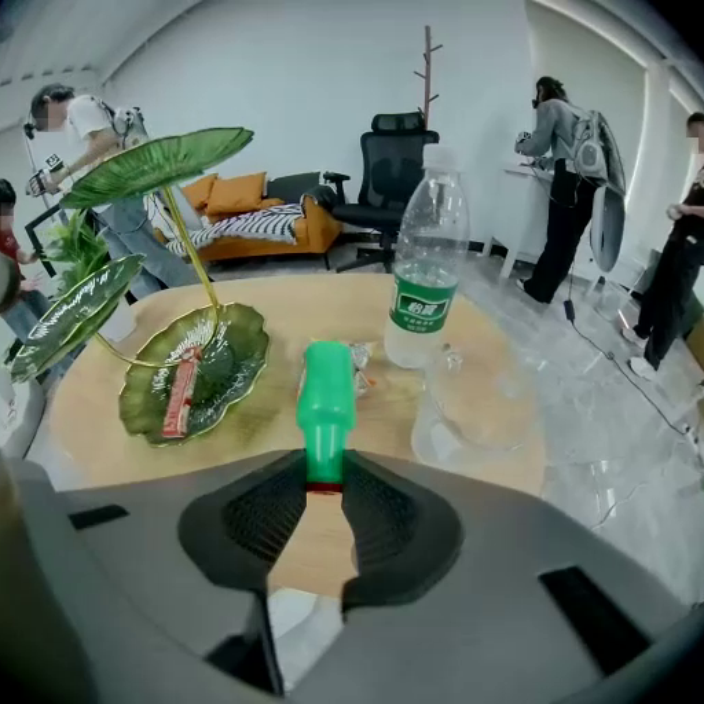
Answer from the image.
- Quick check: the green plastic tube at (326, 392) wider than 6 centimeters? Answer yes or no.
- No.
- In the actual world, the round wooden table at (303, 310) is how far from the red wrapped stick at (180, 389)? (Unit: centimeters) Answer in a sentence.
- A string stretched from the round wooden table at (303, 310) to the red wrapped stick at (180, 389) would measure 23.6 centimeters.
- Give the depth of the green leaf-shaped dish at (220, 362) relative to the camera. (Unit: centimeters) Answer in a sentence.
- Measured from the camera, the green leaf-shaped dish at (220, 362) is 29.0 centimeters away.
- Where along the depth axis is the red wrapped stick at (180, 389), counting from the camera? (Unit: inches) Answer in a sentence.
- From the viewpoint of this photo, the red wrapped stick at (180, 389) is 8.3 inches away.
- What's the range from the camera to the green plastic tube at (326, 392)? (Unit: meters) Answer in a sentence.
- Measured from the camera, the green plastic tube at (326, 392) is 0.107 meters away.
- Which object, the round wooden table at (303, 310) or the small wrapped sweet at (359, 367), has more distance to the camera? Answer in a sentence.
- Of the two, the round wooden table at (303, 310) and the small wrapped sweet at (359, 367), the farther is the round wooden table.
